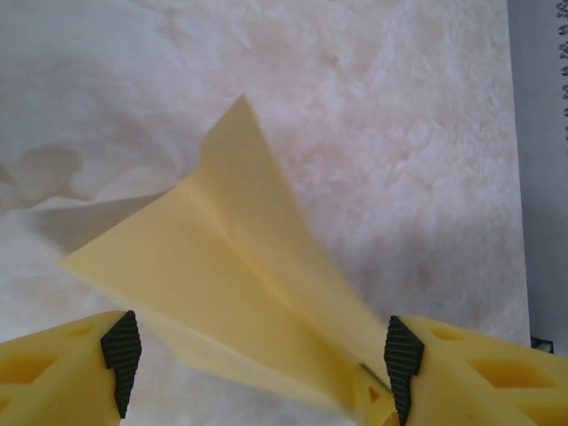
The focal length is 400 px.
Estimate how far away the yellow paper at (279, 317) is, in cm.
19.8
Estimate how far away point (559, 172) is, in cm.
57.7
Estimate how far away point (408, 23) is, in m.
0.374
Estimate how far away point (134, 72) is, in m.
0.202
